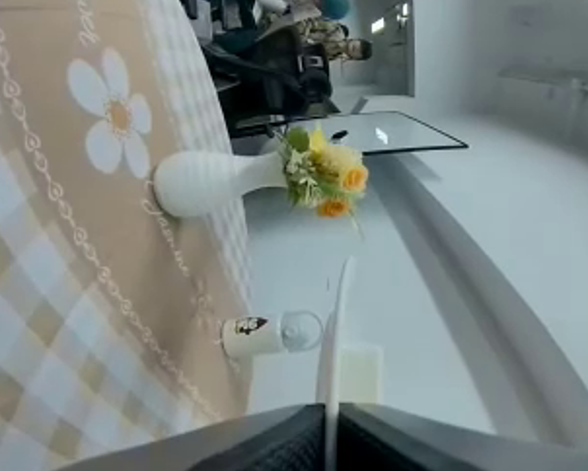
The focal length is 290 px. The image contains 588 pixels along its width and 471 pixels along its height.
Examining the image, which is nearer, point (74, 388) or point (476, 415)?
point (74, 388)

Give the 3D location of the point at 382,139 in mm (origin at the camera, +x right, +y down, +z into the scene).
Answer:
(417, -466, 1334)

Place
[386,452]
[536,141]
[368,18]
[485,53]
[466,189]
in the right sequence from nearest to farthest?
[386,452] < [466,189] < [536,141] < [485,53] < [368,18]

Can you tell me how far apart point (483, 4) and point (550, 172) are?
1817 mm

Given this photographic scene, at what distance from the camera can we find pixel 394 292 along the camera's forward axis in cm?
88.0

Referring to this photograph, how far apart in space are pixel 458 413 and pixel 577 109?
2131 millimetres

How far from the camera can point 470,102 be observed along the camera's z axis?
2.31 metres

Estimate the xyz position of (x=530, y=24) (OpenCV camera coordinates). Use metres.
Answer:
(1.858, -1.764, 1.664)

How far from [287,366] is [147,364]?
1.499 feet

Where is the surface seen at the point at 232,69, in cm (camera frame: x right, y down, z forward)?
(-27.1, -71.4, 117.6)

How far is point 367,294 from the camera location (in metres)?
0.89

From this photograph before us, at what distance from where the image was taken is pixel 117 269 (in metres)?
0.32

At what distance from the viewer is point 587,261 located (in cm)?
61.4

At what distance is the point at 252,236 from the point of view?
4.318 ft

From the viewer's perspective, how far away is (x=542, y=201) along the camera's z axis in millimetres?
921

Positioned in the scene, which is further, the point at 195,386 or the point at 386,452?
the point at 195,386

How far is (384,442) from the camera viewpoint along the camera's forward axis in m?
0.07

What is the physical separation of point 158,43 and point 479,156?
154.6 centimetres

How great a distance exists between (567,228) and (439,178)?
582 millimetres

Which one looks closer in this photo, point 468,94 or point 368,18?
point 468,94

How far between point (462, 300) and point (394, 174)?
926mm

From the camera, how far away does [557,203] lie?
0.89 metres

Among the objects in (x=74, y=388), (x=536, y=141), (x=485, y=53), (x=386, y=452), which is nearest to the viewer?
(x=386, y=452)
